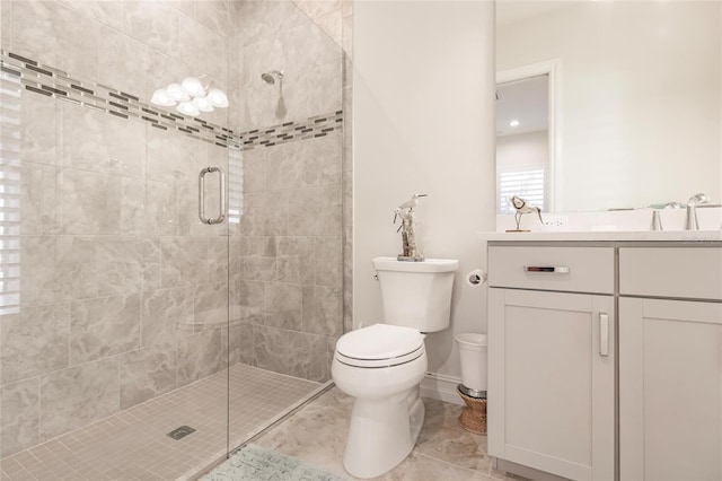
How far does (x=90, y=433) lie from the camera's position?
1557mm

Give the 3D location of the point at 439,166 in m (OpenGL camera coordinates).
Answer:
(0.43, 0.41, -1.93)

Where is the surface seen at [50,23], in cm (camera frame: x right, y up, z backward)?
(-136, 95, -154)

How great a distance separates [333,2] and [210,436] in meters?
2.53

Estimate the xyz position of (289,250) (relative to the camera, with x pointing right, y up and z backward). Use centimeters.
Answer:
(-41, -6, -203)

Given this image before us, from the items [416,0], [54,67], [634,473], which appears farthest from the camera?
[416,0]

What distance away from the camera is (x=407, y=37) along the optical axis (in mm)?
2014

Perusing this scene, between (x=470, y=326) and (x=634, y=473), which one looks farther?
(x=470, y=326)

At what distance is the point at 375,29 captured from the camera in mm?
2117

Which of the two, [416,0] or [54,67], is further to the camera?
[416,0]

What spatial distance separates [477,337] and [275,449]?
1059mm

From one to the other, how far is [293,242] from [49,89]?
128 centimetres

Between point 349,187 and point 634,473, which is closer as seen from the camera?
point 634,473

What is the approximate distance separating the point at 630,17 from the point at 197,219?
7.75 feet

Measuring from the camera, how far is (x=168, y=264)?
1.99 m

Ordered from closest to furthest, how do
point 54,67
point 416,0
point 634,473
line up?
point 634,473 < point 54,67 < point 416,0

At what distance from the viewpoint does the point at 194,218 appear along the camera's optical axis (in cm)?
205

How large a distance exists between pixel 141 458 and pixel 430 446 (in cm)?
115

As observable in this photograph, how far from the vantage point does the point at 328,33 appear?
2.26 m

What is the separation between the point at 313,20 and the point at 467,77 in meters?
1.07

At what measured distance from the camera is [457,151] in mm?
1883

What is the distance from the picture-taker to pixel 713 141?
4.61ft

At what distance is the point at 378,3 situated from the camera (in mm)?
2104
